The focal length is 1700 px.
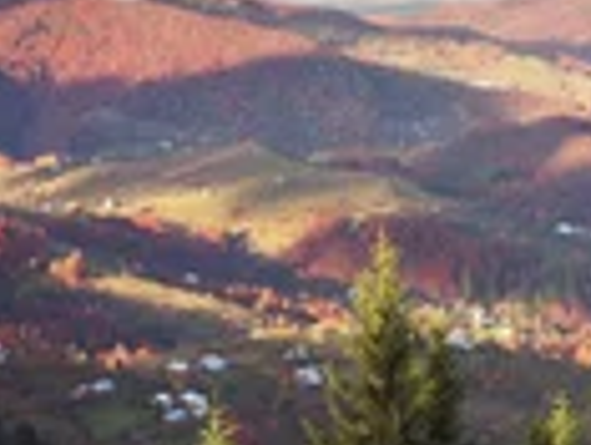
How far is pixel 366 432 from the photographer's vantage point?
53.5 m

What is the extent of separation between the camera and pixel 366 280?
52.9 metres

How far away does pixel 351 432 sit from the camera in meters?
53.7

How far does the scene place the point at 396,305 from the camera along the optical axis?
5279 centimetres

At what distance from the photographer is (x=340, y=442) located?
5396 cm
